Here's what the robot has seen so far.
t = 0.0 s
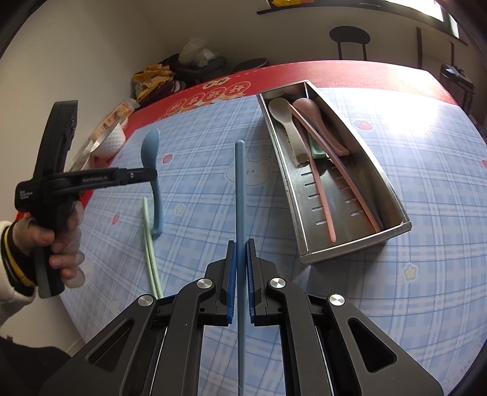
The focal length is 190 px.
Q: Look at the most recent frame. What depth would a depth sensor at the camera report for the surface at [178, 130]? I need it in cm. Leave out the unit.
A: 39.9
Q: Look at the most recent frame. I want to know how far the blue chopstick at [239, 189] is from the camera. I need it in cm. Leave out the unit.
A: 13.0
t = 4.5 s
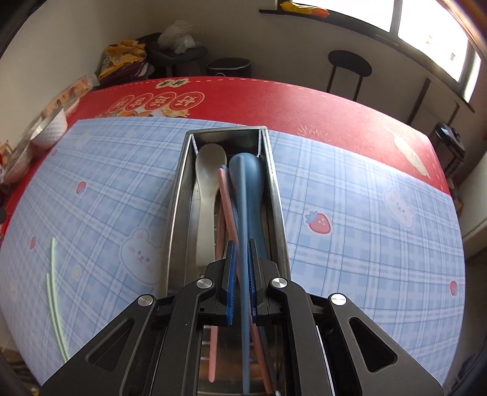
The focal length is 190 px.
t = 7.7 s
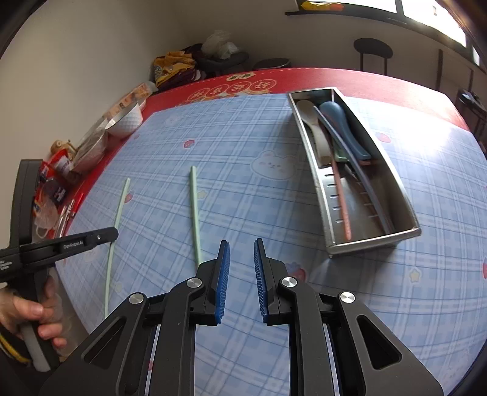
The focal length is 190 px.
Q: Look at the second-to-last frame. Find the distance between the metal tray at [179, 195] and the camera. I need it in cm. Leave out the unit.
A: 16.5
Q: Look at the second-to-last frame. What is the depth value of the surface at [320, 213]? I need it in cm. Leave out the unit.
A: 19.0
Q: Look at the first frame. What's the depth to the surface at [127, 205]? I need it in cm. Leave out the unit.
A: 31.9
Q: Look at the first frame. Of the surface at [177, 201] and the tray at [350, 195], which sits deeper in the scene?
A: surface at [177, 201]
